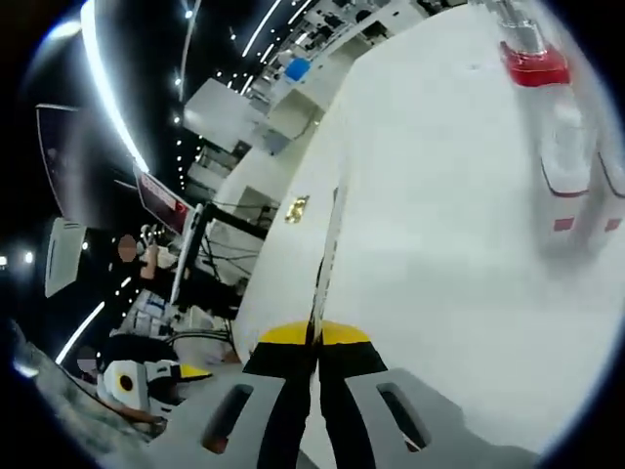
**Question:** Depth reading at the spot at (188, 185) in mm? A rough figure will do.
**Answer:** 4929 mm

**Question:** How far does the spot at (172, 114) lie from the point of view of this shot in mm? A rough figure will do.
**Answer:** 3261 mm

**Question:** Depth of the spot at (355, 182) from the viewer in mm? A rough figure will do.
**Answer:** 309 mm

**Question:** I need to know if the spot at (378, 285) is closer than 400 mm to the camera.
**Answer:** Yep

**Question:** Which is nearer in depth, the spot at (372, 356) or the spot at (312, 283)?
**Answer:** The spot at (372, 356)

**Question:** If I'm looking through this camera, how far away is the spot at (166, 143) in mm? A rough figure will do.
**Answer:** 3715 mm

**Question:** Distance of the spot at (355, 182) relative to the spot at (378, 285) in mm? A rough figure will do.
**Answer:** 170 mm

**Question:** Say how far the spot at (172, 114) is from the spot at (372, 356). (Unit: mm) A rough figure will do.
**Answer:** 5234 mm

